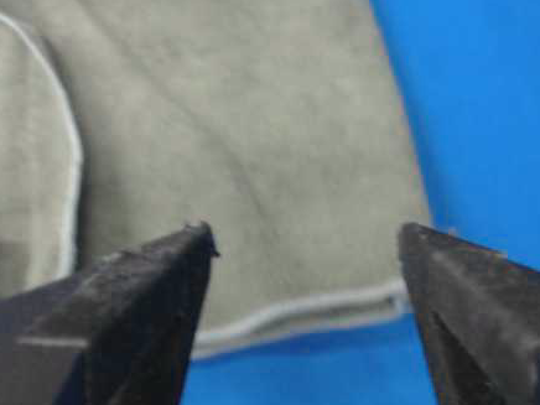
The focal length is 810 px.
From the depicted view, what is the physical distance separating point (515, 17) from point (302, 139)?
0.505ft

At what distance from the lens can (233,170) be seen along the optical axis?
40.0 centimetres

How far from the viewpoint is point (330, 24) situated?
1.454 feet

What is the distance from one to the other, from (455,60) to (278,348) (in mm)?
193

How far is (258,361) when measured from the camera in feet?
1.171

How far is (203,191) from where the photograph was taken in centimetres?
39.4

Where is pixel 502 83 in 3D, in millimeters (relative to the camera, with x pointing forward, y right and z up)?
(434, 126, 65)

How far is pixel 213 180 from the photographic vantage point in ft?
1.304

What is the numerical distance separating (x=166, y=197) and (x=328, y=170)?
0.264 ft

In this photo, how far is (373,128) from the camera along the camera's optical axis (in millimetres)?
408

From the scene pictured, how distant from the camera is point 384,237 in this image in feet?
1.234

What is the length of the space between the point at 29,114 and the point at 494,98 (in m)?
0.245

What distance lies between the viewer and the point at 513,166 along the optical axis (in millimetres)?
405

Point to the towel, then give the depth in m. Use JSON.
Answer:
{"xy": [197, 109], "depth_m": 0.421}

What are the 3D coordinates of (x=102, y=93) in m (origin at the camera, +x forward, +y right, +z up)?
(0.427, -0.088, 0.057)
